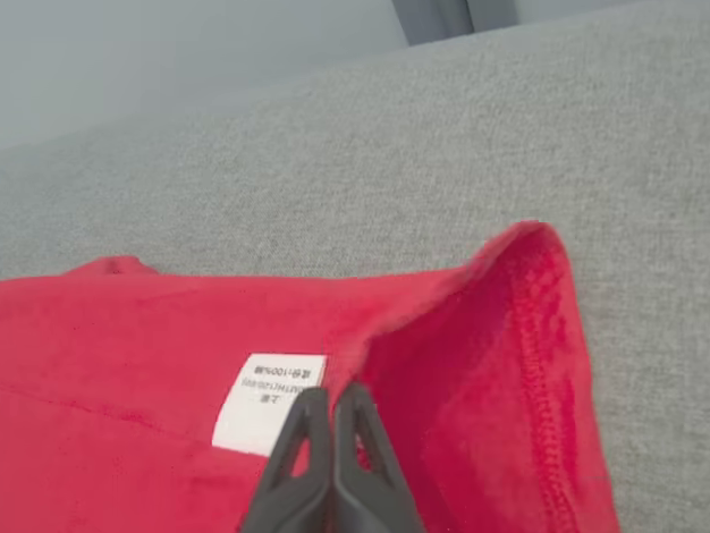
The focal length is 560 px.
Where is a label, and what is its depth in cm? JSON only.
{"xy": [278, 375], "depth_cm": 15.8}
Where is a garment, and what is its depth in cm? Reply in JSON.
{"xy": [56, 413], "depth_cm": 19.1}
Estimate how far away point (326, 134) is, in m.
0.242
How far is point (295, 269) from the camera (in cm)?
20.2
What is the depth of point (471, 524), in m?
0.125
